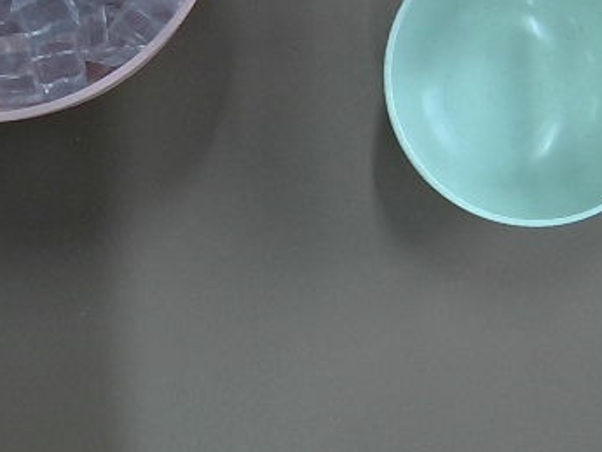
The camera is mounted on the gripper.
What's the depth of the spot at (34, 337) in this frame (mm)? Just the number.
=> 398
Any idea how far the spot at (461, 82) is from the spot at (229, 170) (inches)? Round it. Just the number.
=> 5
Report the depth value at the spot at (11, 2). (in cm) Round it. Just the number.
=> 35
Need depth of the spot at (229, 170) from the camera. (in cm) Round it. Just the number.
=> 41
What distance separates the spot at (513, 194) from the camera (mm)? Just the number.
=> 396
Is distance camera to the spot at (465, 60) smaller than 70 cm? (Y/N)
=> Y
